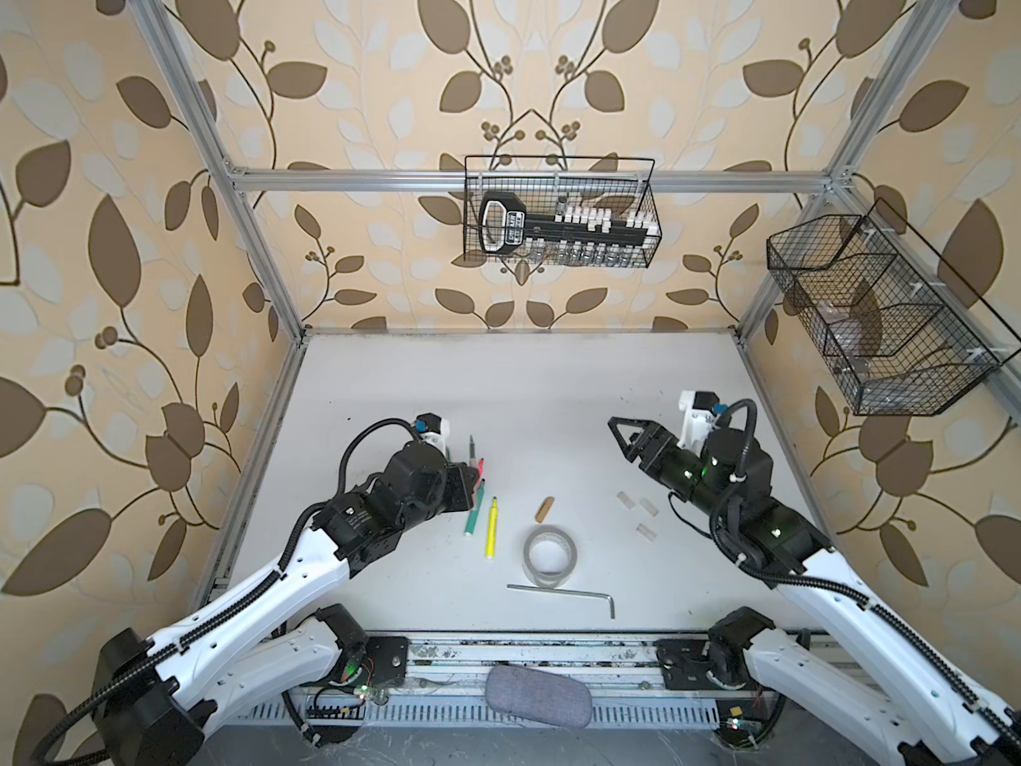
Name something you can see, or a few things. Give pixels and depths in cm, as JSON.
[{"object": "metal hex key", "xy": [566, 592], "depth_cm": 82.3}, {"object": "black socket holder tool", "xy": [505, 226], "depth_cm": 85.3}, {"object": "grey fabric pouch", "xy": [531, 695], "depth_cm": 69.4}, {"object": "clear tape roll", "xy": [551, 555], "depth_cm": 86.3}]
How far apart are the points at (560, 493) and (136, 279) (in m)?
0.816
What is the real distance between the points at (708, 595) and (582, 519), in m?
0.245
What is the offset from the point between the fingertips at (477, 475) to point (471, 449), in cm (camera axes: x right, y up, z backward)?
-1.1, 4.0, -1.5
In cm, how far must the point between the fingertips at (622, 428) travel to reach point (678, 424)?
10.1
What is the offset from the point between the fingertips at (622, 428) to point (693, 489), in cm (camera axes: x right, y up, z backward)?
5.5, -6.5, 13.3
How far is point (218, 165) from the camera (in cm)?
89.8
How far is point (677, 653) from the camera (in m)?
0.757
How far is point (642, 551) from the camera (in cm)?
88.0
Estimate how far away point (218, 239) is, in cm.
93.6
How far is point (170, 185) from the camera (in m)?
0.796
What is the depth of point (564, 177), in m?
0.917
